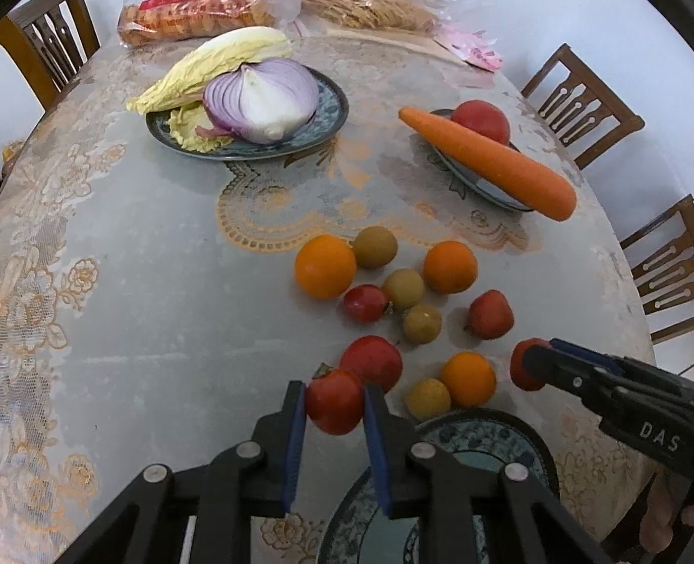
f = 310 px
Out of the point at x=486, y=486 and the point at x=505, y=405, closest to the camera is the point at x=486, y=486.
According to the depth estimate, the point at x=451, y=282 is 0.187 m from the camera.
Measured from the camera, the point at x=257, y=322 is 0.167 m away.
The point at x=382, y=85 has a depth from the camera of 0.324 m.
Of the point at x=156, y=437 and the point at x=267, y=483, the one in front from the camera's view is the point at x=267, y=483.
